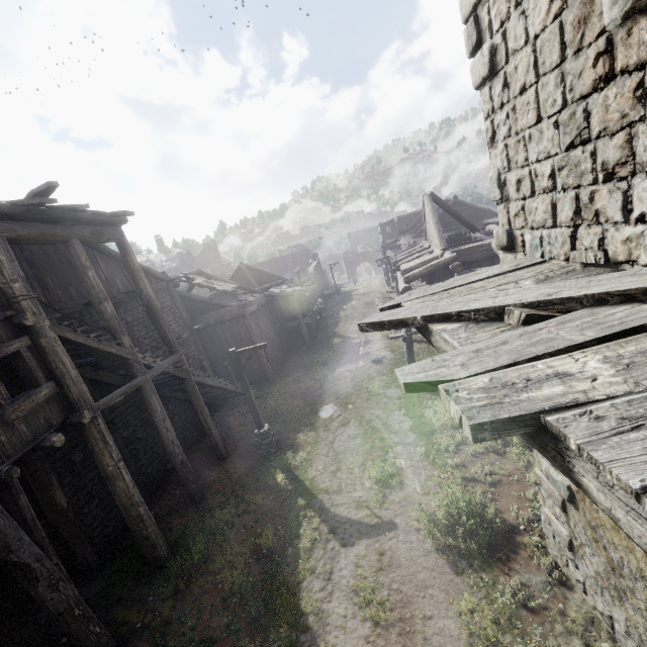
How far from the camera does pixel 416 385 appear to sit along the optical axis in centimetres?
230

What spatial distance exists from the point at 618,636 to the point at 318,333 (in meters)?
24.2

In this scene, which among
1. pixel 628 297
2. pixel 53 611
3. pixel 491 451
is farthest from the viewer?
pixel 491 451

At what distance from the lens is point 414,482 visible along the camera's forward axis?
380 inches

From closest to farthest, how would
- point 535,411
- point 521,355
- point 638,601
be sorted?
point 535,411 → point 521,355 → point 638,601

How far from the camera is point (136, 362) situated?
35.2 feet

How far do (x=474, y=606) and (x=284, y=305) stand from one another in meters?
26.0

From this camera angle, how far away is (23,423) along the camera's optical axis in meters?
7.22

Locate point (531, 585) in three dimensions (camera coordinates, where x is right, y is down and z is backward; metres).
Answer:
(4.07, 5.14, -6.34)

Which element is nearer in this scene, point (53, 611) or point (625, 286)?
point (625, 286)

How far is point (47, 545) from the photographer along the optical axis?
6.89 meters

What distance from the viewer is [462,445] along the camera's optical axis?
1109 cm

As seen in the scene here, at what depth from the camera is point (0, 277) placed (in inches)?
299

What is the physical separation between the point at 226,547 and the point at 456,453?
7614mm

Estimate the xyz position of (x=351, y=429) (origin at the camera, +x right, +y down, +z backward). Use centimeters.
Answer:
(116, 442, -1355)

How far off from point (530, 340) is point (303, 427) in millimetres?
13658

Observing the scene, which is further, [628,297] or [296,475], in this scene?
[296,475]

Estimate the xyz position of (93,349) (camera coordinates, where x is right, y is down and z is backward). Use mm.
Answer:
(-6759, 758, -9508)

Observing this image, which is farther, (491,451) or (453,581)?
(491,451)

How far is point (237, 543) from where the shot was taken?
914 cm

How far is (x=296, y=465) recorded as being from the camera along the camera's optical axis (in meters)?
12.4

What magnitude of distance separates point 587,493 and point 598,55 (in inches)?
147

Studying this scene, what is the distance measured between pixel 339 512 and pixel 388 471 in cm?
208
